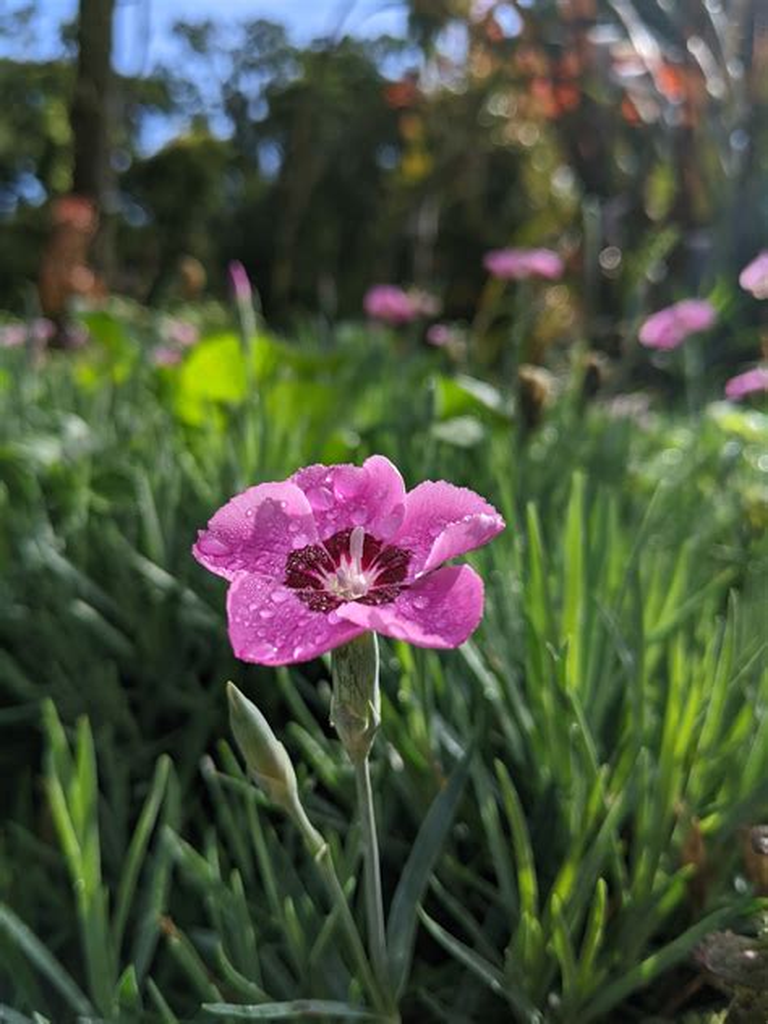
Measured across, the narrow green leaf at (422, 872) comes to 3 millimeters.
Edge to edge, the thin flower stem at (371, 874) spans 2 millimeters.
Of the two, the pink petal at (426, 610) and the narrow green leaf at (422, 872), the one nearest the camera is the pink petal.
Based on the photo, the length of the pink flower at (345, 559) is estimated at 38 millimeters.
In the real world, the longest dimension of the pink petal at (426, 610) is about 17 millimeters.
